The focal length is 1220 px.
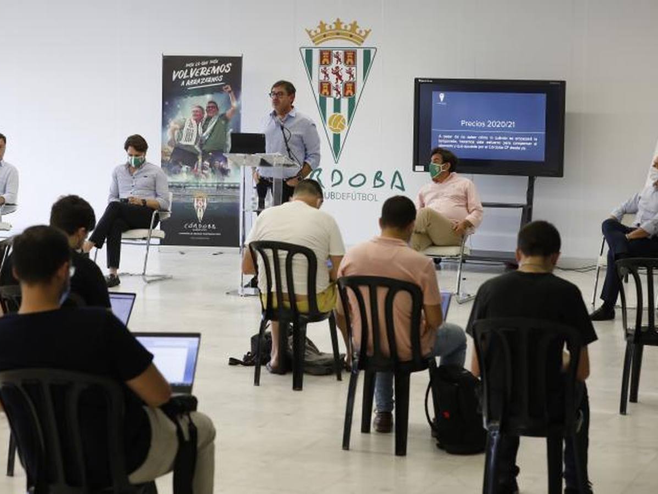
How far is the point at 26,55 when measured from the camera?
14.0m

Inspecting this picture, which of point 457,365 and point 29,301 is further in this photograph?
point 457,365

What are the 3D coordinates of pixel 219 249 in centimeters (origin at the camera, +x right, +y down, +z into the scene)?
(-119, 3, 1321)

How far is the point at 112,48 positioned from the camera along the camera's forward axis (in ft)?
44.7

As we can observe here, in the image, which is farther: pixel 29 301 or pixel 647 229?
pixel 647 229

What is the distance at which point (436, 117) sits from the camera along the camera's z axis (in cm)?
1209

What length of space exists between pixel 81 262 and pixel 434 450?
1741mm

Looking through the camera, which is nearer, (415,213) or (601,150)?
(415,213)

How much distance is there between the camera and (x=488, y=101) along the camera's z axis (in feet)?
39.2

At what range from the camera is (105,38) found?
44.8ft

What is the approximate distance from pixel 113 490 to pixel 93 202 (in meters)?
10.9

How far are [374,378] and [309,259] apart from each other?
1078 mm

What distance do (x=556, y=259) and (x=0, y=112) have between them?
430 inches

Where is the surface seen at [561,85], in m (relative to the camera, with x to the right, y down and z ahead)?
(2.22, -1.54, 11.68)

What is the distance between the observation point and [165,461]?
3.35m

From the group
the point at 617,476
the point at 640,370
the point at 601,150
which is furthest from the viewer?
the point at 601,150

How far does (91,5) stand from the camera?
13.7 meters

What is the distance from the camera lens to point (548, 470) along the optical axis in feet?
13.8

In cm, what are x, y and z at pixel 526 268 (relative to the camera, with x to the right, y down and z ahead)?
(68, 7, 421)

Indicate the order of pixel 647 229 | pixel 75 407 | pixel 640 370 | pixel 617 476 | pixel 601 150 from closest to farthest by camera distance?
1. pixel 75 407
2. pixel 617 476
3. pixel 640 370
4. pixel 647 229
5. pixel 601 150

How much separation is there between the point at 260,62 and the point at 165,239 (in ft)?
7.08

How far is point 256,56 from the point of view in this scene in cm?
1318

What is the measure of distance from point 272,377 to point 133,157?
183 inches
